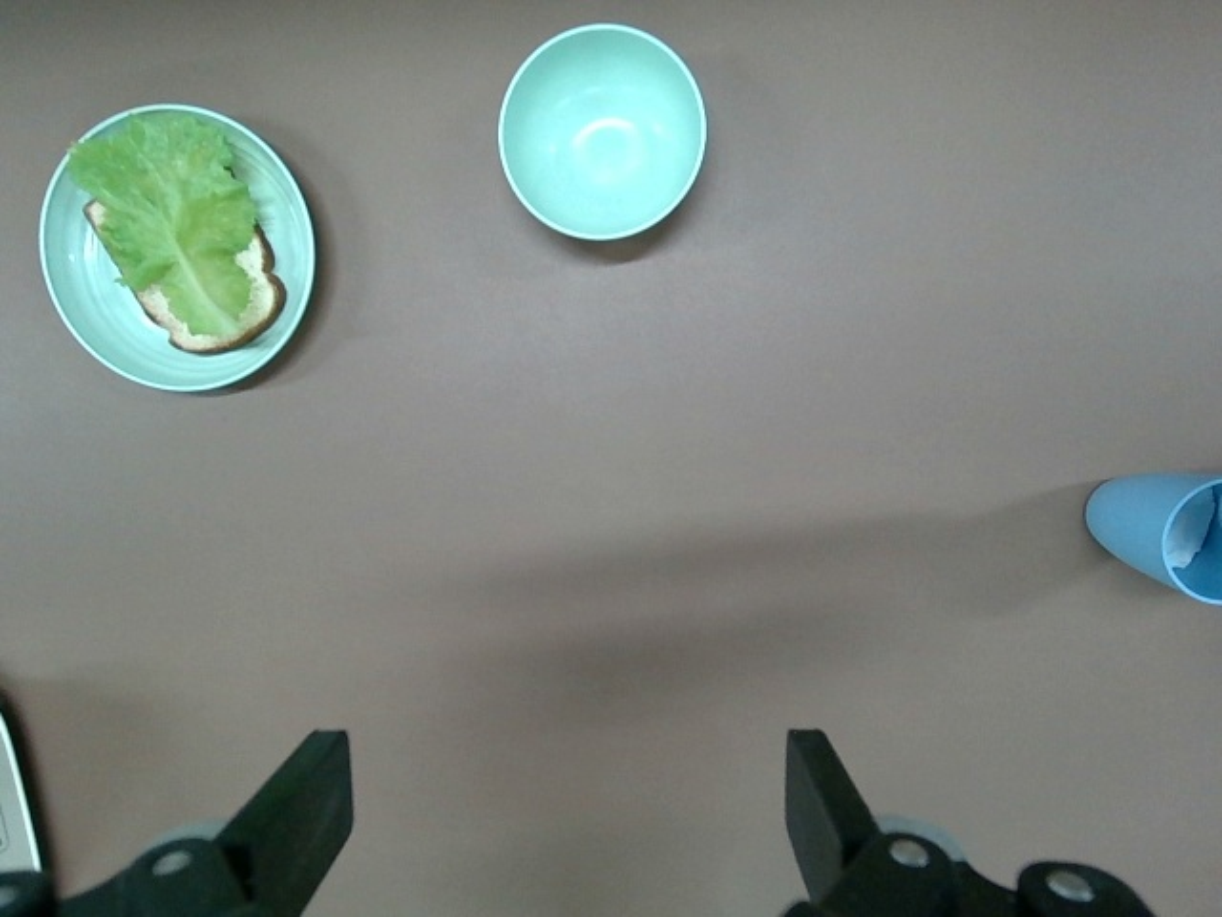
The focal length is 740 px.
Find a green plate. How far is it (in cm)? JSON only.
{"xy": [100, 310], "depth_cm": 53.9}
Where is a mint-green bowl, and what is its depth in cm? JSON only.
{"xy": [604, 125], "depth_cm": 51.0}
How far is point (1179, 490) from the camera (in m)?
0.46
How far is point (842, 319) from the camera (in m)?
0.53
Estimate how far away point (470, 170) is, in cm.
52.9
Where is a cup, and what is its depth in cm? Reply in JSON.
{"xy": [1156, 520], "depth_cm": 45.6}
